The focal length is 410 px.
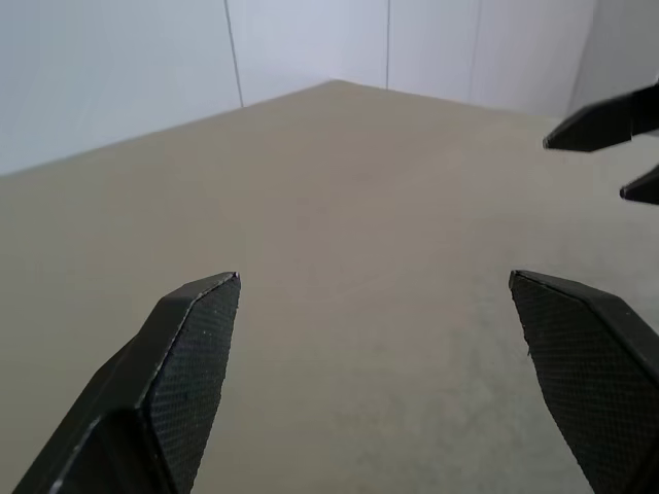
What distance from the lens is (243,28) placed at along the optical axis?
26.98 inches

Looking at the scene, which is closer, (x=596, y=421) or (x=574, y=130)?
(x=596, y=421)

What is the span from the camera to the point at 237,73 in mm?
706

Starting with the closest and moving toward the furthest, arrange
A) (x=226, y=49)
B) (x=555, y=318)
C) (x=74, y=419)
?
(x=74, y=419)
(x=555, y=318)
(x=226, y=49)

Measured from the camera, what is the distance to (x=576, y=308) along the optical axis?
0.249ft

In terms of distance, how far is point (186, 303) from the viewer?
7.5 cm

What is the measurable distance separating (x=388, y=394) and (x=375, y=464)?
0.128ft

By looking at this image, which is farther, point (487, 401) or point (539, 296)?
point (487, 401)

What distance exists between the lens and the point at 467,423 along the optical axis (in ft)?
0.666

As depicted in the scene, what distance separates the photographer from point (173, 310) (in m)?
0.073

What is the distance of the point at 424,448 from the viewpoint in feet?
0.639

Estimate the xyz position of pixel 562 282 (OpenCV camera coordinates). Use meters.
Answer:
(0.052, 0.007, 0.088)

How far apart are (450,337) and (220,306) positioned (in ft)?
0.632

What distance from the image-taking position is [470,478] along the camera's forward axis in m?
0.181

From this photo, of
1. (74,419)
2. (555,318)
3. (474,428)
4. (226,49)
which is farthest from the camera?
(226,49)

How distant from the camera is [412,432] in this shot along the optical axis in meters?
0.201

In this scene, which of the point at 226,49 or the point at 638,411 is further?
the point at 226,49

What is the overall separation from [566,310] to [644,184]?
6.20 inches

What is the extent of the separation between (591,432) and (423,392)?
0.154 m

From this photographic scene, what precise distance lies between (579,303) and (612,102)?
0.213 m

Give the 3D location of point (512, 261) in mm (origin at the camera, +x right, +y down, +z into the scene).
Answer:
(139, 8, 303)

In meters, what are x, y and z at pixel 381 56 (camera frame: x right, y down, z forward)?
(0.118, -0.428, 0.879)

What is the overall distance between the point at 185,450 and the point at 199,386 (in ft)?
0.036
